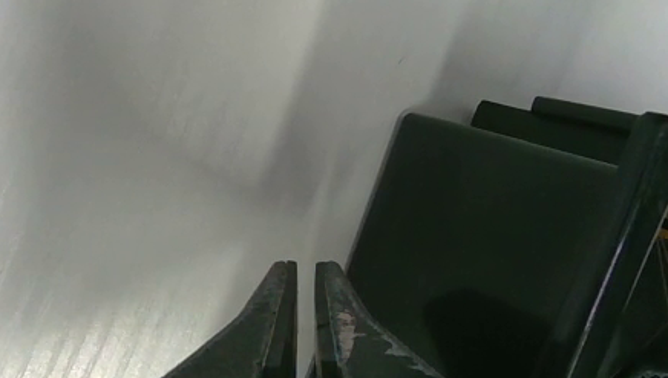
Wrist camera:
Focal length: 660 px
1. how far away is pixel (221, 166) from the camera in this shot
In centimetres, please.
15
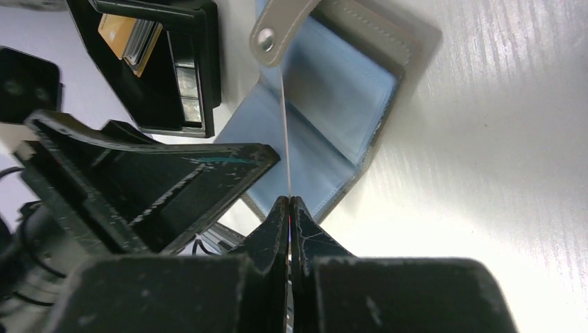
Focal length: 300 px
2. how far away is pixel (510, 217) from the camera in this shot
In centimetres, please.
12
